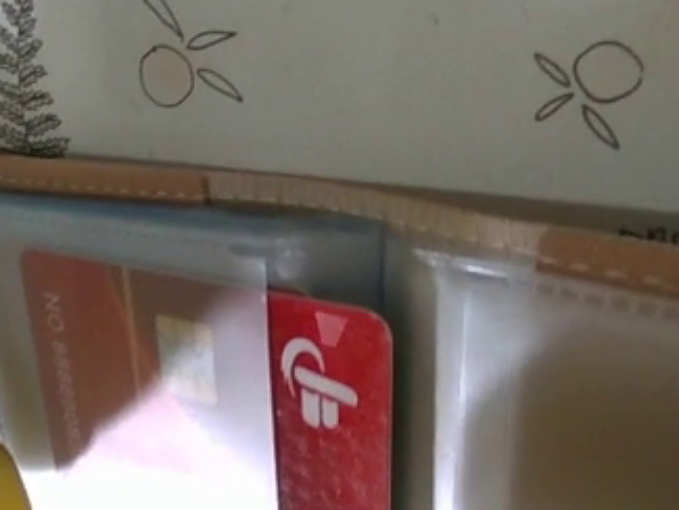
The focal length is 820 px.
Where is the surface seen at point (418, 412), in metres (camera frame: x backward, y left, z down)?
(-0.094, -0.009, 0.018)

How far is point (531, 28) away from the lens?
81mm

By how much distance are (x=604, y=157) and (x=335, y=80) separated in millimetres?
29

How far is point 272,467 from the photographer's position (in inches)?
3.84

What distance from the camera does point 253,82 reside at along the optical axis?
97 millimetres

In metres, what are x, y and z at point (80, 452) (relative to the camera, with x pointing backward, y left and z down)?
(-0.118, 0.039, 0.030)

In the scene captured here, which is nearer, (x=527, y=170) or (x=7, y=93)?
(x=527, y=170)

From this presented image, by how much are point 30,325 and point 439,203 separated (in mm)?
62

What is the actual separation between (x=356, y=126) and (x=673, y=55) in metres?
0.032

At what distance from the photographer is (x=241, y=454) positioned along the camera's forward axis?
0.099 meters

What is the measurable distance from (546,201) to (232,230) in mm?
33

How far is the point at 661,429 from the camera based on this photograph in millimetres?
82

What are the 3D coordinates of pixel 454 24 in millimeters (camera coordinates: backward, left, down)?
(-85, -11, -23)

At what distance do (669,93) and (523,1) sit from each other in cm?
1.6

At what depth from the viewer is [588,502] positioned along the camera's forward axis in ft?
0.287

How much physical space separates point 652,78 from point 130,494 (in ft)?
0.280

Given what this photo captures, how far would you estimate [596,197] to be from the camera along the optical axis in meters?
0.084

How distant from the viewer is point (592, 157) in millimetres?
83

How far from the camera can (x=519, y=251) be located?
83 mm

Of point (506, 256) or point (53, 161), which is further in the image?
point (53, 161)
